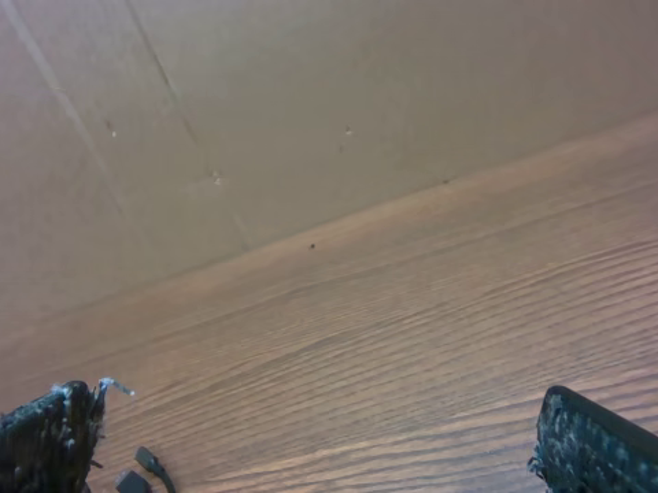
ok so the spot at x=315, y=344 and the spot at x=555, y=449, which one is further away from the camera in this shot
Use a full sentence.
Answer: Measured from the camera, the farther of the spot at x=315, y=344 and the spot at x=555, y=449 is the spot at x=315, y=344.
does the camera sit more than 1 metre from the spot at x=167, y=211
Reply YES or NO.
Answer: NO.
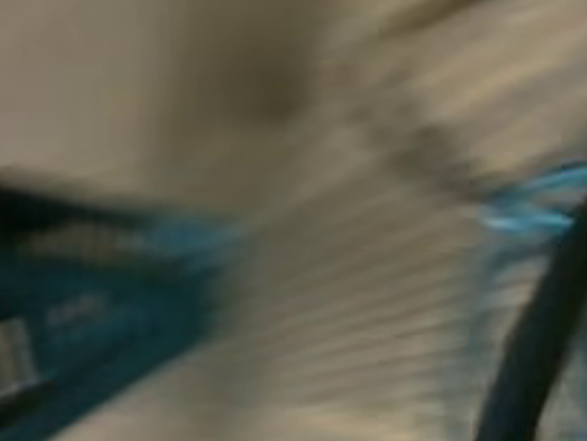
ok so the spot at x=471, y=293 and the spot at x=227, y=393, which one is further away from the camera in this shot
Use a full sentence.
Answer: Measured from the camera, the farther of the spot at x=471, y=293 and the spot at x=227, y=393 is the spot at x=227, y=393.
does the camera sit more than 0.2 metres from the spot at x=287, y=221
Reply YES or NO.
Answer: YES.
